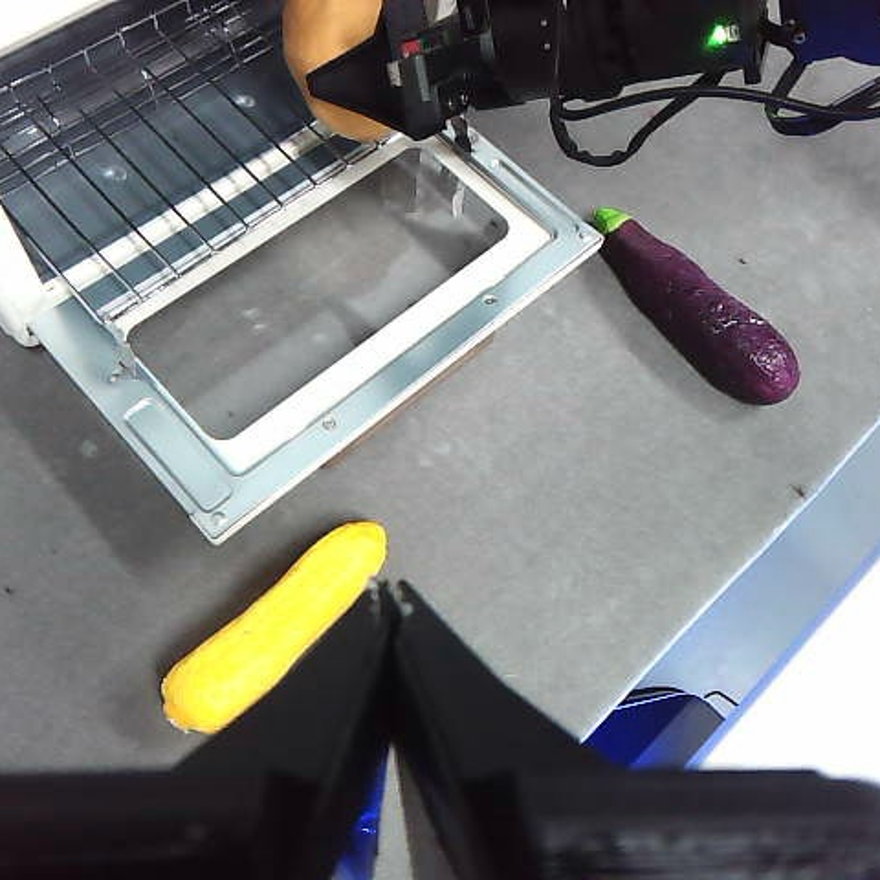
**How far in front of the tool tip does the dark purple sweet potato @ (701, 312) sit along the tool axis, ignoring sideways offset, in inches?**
Roughly 15.0 inches ahead of the tips.

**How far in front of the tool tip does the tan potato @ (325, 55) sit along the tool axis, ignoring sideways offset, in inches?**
Roughly 14.1 inches ahead of the tips.

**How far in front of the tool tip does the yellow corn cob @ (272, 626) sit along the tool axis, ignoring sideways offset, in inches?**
Roughly 9.1 inches ahead of the tips.

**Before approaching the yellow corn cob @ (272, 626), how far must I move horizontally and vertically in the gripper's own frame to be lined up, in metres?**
To line the gripper up with the yellow corn cob @ (272, 626) in its own frame, it should move 0.056 metres left and 0.148 metres down.

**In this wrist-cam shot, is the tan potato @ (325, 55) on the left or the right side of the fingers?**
left

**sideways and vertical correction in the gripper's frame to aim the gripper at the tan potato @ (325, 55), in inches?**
In the tool frame, pointing the fingers straight at the tan potato @ (325, 55) calls for a shift of 1.3 inches left and 4.2 inches up.

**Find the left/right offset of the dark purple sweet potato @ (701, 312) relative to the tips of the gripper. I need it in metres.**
Roughly 0.182 metres right for the dark purple sweet potato @ (701, 312).

